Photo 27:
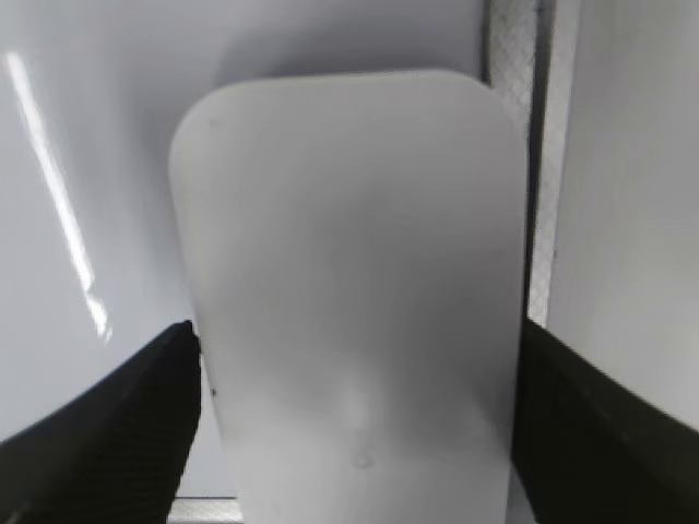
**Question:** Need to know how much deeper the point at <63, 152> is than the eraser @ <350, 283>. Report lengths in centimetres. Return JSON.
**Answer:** {"estimate_cm": 3.4}

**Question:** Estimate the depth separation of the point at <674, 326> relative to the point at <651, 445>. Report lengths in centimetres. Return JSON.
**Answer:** {"estimate_cm": 7.2}

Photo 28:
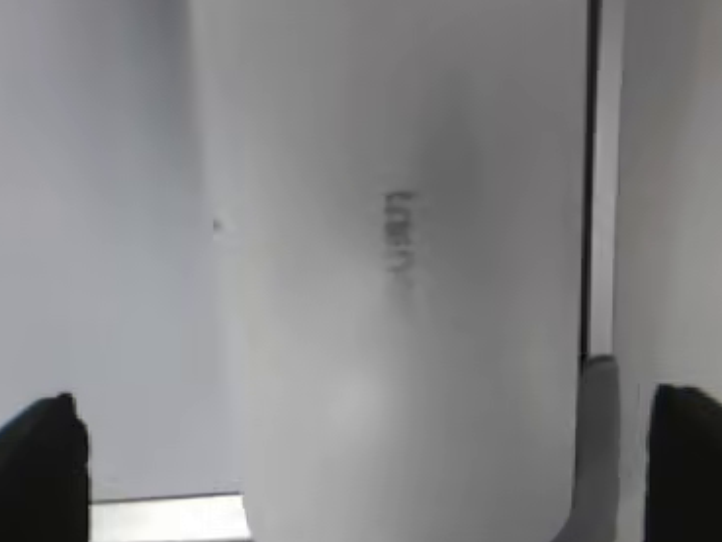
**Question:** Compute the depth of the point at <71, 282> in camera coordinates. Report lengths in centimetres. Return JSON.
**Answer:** {"estimate_cm": 19.8}

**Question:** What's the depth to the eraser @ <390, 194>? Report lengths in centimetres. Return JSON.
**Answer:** {"estimate_cm": 16.2}

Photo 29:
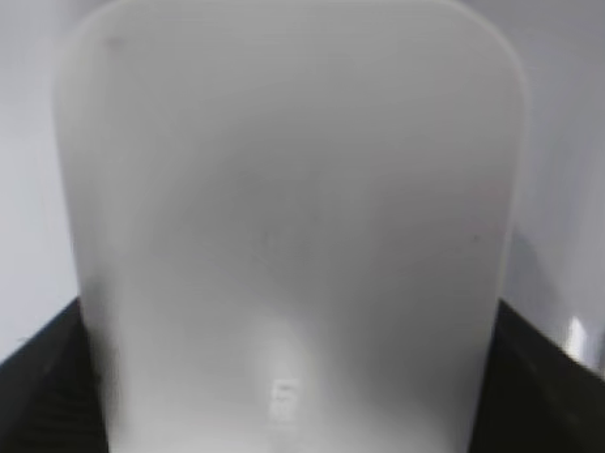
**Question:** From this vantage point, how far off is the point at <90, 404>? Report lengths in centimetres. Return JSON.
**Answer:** {"estimate_cm": 9.8}

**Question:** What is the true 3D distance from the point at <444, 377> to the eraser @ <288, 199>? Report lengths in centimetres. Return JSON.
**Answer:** {"estimate_cm": 3.9}

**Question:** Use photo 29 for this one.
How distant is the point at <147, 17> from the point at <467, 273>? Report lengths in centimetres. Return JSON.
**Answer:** {"estimate_cm": 5.8}

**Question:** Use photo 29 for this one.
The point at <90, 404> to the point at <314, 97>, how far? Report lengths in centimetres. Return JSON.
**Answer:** {"estimate_cm": 5.7}

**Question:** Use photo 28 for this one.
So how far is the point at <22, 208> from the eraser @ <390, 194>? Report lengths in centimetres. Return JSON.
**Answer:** {"estimate_cm": 7.9}

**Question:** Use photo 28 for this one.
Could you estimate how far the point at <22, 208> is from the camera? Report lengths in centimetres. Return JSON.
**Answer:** {"estimate_cm": 19.3}

